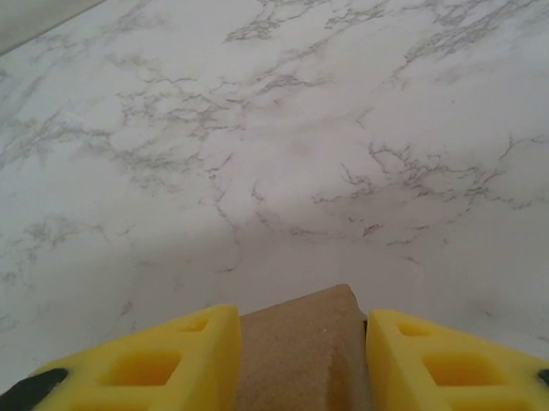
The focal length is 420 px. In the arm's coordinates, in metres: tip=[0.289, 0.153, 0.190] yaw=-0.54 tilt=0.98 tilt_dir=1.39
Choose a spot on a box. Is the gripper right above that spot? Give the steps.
Box: at (297, 366)
Spot straight below the gripper: (315, 331)
Offset right in the picture: about -0.001 m
Offset up in the picture: about -0.008 m
Picture right, in the arm's axes = (cos(yaw), sin(yaw)) = (cos(-0.54), sin(-0.54)) = (0.858, -0.514)
Picture up, in the arm's axes = (-sin(yaw), cos(yaw)) = (0.514, 0.858)
Move = offset right * picture right + offset up * picture up = -0.001 * (0.858, -0.514) + (-0.008) * (0.514, 0.858) = (-0.005, -0.006) m
New position = tip + move = (0.289, 0.153) + (-0.005, -0.006) = (0.284, 0.147) m
Length of the move = sqrt((-0.005)^2 + (-0.006)^2) = 0.008 m
Lined up (within 0.02 m)? 0.008 < 0.02, so yes
